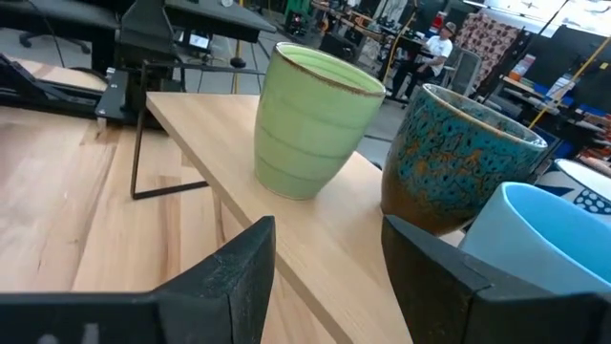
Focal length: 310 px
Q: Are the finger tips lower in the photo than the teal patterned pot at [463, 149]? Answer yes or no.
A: Yes.
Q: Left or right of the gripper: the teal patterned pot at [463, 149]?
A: right
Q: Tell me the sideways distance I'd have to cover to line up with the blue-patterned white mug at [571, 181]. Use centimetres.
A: right by 15.5
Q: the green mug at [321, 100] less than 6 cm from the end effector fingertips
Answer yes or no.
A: No.
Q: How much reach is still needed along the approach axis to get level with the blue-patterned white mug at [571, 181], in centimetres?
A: 8.0
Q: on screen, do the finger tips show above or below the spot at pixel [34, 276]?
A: Above.
